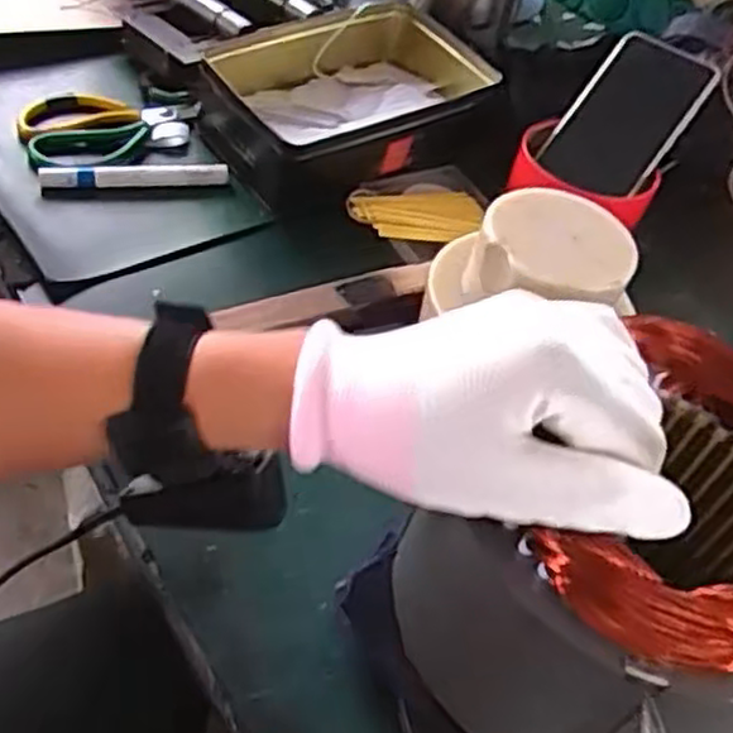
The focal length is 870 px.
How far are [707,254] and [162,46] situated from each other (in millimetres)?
493

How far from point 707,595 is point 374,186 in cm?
45.7

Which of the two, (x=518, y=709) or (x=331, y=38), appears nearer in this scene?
(x=518, y=709)

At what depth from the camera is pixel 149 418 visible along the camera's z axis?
33.8 centimetres

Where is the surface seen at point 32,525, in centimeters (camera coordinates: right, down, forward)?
(-49.3, 23.5, 126.3)

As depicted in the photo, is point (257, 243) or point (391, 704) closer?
point (391, 704)

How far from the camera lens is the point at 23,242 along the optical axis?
58.5 centimetres

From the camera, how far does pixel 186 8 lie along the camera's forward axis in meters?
0.78

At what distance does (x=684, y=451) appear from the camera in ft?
1.34

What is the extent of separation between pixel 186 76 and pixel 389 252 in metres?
0.26

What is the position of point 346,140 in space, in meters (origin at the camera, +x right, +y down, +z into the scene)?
(-0.015, -0.168, 0.640)

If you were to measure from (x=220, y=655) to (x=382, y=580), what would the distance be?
8.9cm

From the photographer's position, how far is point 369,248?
0.65 m

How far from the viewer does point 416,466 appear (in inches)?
12.56

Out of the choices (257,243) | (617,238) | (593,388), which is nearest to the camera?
(593,388)

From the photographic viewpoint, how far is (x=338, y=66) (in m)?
0.79

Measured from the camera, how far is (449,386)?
12.26 inches

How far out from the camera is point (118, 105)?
703mm

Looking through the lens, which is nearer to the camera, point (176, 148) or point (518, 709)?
point (518, 709)

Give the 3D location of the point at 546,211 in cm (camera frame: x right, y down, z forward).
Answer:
(9.6, -8.4, 48.2)

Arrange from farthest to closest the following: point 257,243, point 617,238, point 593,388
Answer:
point 257,243 > point 617,238 > point 593,388

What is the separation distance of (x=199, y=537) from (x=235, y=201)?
28.7 centimetres

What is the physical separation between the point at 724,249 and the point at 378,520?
43.8cm
